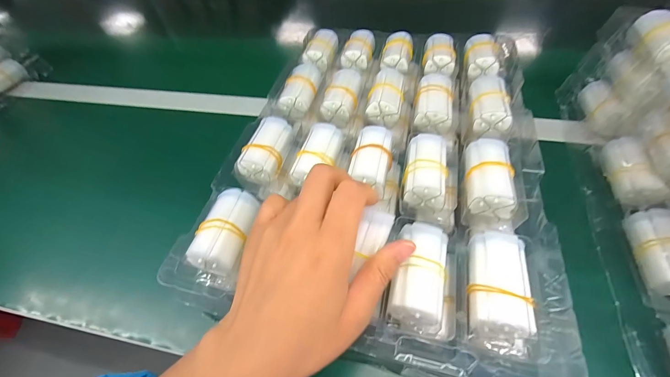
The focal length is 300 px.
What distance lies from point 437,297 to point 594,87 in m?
0.35

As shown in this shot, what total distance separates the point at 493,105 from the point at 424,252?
0.570 ft

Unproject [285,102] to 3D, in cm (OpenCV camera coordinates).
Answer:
(-5.6, -9.7, 33.6)

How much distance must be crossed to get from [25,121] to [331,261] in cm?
60.0

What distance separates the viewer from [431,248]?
21.4cm

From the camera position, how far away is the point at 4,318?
0.76 meters

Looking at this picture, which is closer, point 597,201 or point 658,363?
point 658,363

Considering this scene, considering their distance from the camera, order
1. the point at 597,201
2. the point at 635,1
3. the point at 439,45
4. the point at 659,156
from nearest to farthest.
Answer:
1. the point at 659,156
2. the point at 597,201
3. the point at 439,45
4. the point at 635,1

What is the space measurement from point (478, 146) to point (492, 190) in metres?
0.05

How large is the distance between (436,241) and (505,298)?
0.177 ft

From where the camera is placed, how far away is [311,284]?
153 mm

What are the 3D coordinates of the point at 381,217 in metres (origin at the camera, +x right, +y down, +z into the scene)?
(0.031, 0.019, 0.201)

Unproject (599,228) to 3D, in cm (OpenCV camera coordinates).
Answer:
(25.1, 3.8, 28.3)

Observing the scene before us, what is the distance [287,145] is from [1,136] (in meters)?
0.47

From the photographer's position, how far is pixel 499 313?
18.6cm

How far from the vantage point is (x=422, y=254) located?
0.21 m

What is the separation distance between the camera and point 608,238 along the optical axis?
0.904 feet

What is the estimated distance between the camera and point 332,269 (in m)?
0.15

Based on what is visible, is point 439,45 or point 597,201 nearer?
point 597,201

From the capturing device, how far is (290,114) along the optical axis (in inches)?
13.52

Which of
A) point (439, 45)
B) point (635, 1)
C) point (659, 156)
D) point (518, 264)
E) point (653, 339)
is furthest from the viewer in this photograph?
point (635, 1)

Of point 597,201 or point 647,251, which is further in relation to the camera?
point 597,201

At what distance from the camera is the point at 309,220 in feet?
0.55
